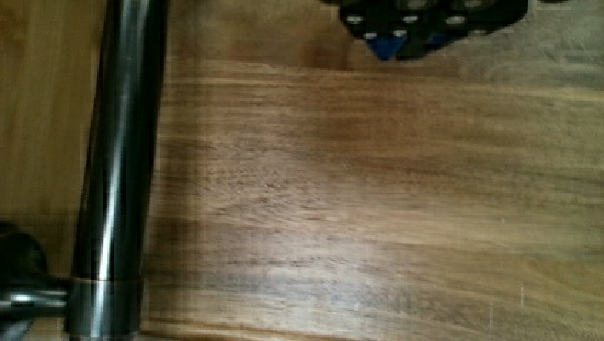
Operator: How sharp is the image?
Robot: Somewhat blurry
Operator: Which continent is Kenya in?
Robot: Kenya is in Africa.
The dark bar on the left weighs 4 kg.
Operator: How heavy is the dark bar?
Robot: The dark bar weighs 4 kg.
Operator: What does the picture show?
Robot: A close view of a brown wooden surface with a shiny dark bar on the left and part of a black gripper at the top.
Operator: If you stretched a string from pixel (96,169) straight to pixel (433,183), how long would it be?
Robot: 6.1 inches
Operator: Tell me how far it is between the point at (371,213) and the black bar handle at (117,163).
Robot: 4.8 inches
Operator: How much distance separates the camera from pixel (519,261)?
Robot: 8.5 inches
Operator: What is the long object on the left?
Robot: It is a shiny, dark cylindrical bar that looks like a handle.
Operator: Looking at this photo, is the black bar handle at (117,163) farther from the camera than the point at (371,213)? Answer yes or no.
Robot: no
